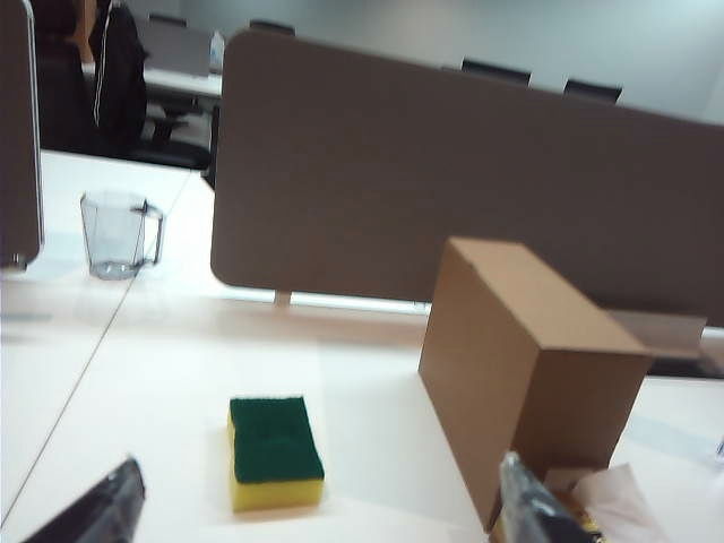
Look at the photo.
### What distance lies between the sponge and the tips of the gripper?
Close to 33.6cm.

### lateral offset of the box at pixel 532,372 from the gripper fingers?
Just about 12.2cm right.

### Depth to the box at pixel 532,372, please.
Approximately 36.9cm.

